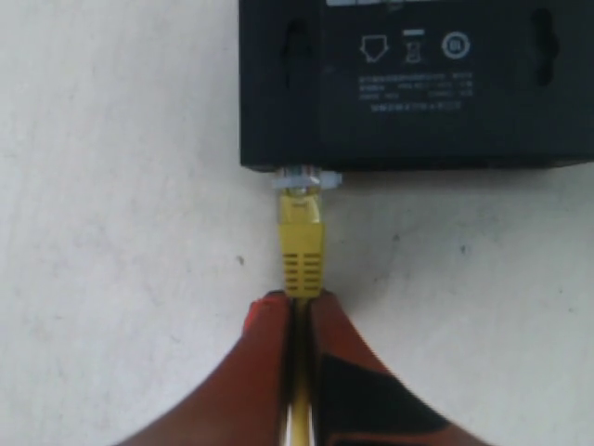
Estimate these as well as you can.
pixel (377, 106) distance from viewpoint (inches)	3.8
viewer distance to pixel (60, 410) (inches)	5.5
depth at pixel (499, 330) (inches)	5.0
more distant of pixel (405, 22) / pixel (330, 229)	pixel (330, 229)
point-to-point distance pixel (405, 22)–pixel (499, 330) (inches)	3.4
pixel (247, 265) depth estimate (inches)	5.3
pixel (69, 318) to pixel (377, 106) straight line (inches)	4.4
distance camera to pixel (69, 318) (inches)	5.5
